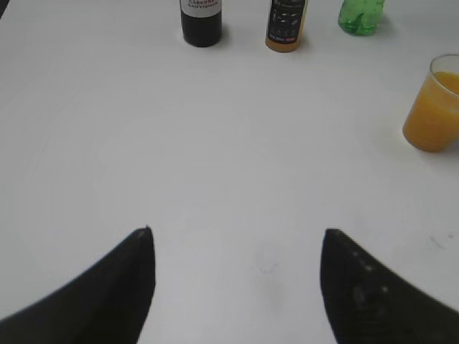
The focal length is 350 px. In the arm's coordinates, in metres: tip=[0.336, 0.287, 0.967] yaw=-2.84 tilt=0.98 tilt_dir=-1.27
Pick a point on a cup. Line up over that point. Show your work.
Cup: at (431, 128)
Where the gripper would land: below the picture
Offset right in the picture ≈ 0.215 m
Offset up in the picture ≈ 0.215 m
Picture right, in the arm's axes = (cos(yaw), sin(yaw)) = (cos(-2.84), sin(-2.84)) = (-0.955, -0.297)
Picture up, in the arm's axes = (-sin(yaw), cos(yaw)) = (0.297, -0.955)
Move = offset right * picture right + offset up * picture up = 0.215 * (-0.955, -0.297) + 0.215 * (0.297, -0.955) = (-0.141, -0.269) m
Goal = tip + move = (0.336, 0.287) + (-0.141, -0.269) = (0.195, 0.018) m
Distance to move = sqrt((-0.141)^2 + (-0.269)^2) = 0.304 m
Already lined up (within 0.02 m)? 0.304 >= 0.02, so no
